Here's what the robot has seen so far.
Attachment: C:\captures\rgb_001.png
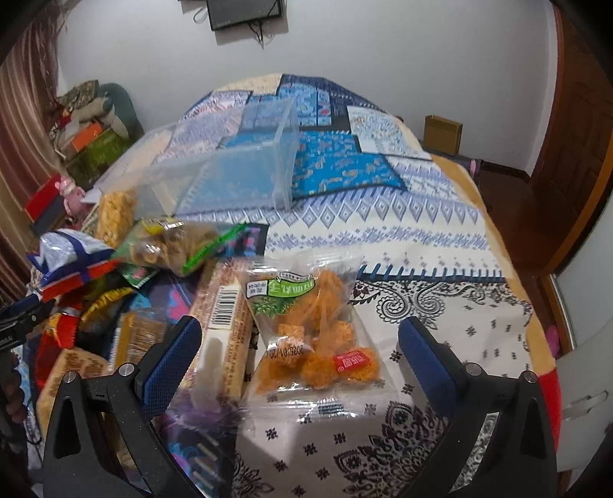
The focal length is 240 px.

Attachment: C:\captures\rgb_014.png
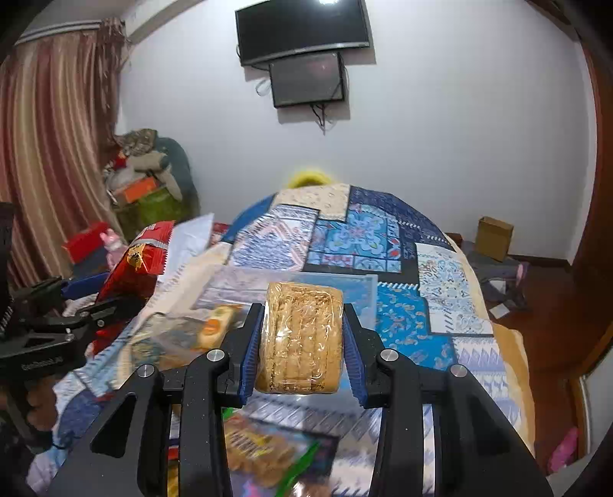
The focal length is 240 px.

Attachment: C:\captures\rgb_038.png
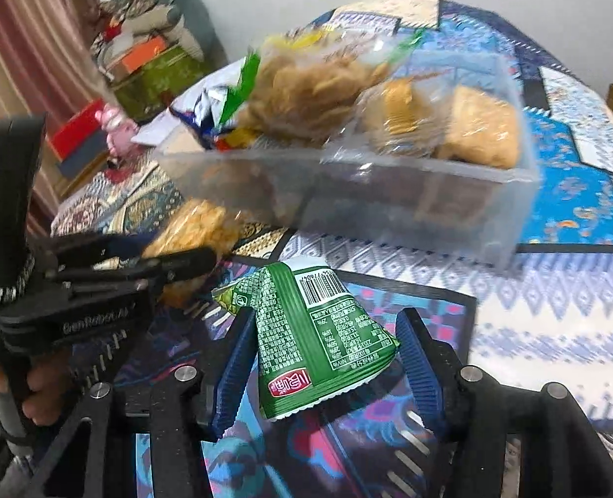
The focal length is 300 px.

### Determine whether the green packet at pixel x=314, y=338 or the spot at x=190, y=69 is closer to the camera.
The green packet at pixel x=314, y=338, by the look of it.

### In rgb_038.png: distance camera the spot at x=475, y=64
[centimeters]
It's about 18.4 centimeters away.

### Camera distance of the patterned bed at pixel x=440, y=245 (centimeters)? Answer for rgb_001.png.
Somewhere near 18.1 centimeters.

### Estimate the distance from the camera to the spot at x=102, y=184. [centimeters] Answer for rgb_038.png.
74.8 centimeters.

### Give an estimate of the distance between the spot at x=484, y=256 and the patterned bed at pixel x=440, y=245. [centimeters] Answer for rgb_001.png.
That's roughly 5.3 centimeters.

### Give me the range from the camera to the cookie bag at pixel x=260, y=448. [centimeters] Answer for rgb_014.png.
Looks like 14.8 centimeters.

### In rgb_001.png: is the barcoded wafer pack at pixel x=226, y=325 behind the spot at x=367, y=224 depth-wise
nope

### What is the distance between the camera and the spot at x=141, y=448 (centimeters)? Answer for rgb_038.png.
13.0 centimeters or so.

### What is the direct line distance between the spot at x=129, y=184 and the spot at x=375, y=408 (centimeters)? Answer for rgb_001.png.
Looks like 30.5 centimeters.

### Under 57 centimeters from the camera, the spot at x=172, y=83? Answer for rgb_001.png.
nope

